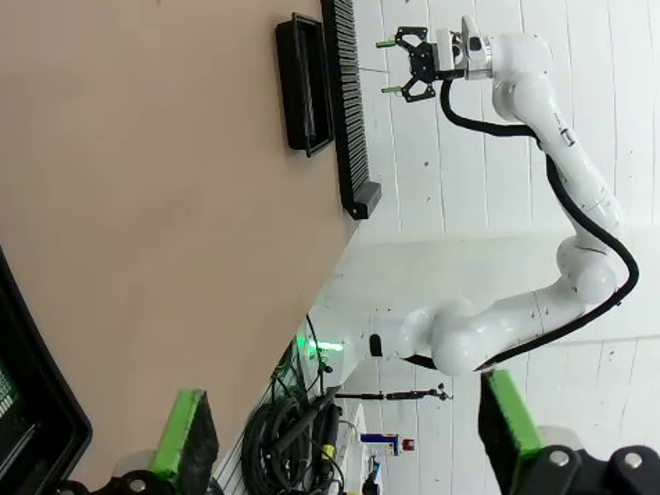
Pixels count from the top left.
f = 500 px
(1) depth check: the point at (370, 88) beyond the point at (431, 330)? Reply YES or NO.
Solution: YES
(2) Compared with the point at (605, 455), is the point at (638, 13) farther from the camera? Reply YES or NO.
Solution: NO
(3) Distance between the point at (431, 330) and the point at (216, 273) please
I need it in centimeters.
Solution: 72
